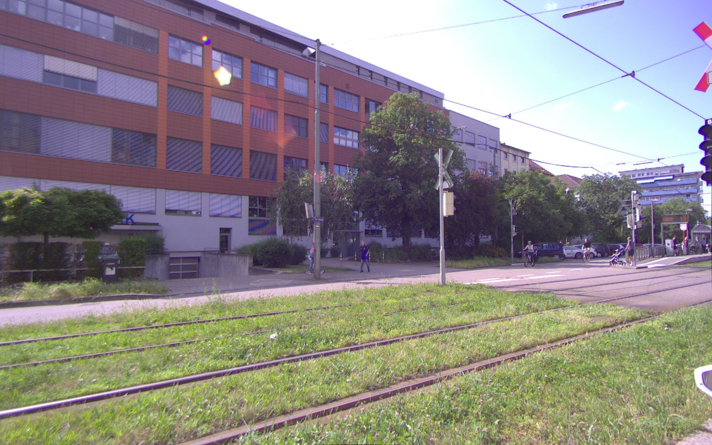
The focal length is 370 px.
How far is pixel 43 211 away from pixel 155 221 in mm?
17684

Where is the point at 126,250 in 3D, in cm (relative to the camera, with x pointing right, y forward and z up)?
(-964, 1515, -99)

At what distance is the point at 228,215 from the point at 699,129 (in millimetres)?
32324

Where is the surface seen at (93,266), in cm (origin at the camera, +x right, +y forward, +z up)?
(-1044, 1437, -155)

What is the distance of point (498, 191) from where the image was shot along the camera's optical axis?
3758cm

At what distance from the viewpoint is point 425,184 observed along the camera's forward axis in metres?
28.0

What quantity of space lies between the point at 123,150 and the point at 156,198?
4142 mm

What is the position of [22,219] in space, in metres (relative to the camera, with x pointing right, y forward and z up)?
(-11.87, 12.87, 0.20)

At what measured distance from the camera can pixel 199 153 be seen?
32034 millimetres

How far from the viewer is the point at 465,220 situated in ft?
109

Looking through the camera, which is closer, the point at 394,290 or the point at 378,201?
the point at 394,290

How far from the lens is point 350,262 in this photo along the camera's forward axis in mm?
25829

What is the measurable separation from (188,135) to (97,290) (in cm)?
2292

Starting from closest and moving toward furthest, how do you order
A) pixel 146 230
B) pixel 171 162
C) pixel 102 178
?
pixel 146 230
pixel 102 178
pixel 171 162

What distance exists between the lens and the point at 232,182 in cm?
3358

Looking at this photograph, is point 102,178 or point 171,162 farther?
point 171,162

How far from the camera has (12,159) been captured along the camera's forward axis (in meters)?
24.2

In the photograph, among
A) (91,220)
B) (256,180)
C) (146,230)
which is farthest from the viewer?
(256,180)

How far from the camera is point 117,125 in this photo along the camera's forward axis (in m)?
28.2

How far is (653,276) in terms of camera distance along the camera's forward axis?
13918 mm

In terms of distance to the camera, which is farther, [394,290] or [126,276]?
[126,276]

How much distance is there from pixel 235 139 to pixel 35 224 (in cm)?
2206

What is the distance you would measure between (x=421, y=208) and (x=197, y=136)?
20214 mm
